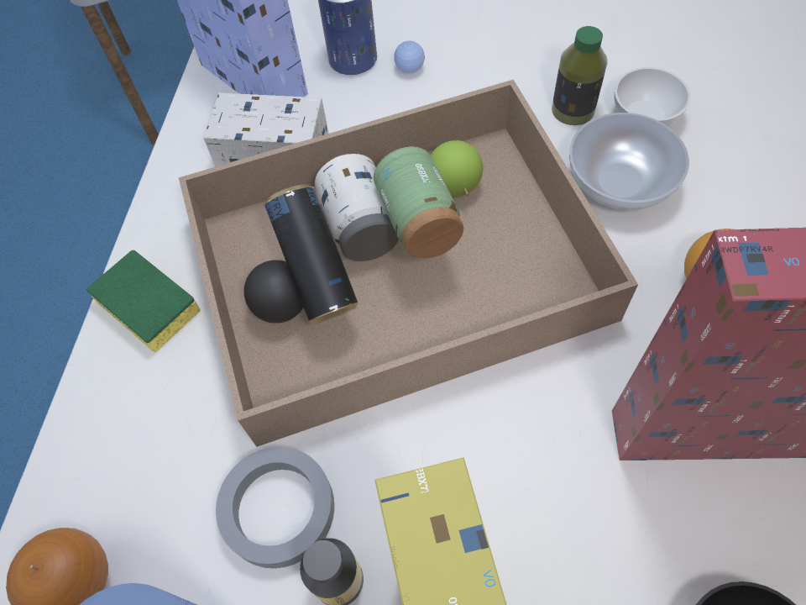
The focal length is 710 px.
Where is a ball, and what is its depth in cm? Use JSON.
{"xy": [272, 292], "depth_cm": 72.0}
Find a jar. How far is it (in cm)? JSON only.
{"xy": [355, 207], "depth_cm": 75.4}
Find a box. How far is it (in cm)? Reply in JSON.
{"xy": [260, 124], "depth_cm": 83.8}
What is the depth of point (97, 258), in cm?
172.4
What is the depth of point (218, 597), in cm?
64.0
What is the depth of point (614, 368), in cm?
73.1
